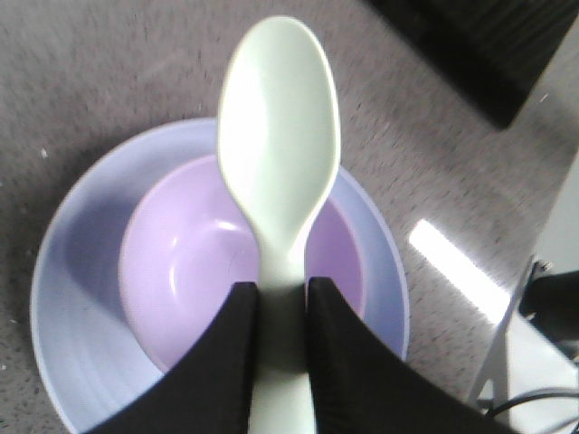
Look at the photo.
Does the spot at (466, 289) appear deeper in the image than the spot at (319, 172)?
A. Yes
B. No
A.

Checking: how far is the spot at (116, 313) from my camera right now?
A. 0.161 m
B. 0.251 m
B.

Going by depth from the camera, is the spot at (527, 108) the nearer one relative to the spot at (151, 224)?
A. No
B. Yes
A.

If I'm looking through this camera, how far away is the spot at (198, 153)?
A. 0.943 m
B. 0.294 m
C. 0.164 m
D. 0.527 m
B.

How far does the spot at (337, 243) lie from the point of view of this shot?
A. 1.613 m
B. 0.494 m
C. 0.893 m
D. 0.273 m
D.

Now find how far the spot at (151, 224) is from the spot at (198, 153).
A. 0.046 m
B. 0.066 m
B.

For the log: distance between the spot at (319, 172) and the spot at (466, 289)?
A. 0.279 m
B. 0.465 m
A.

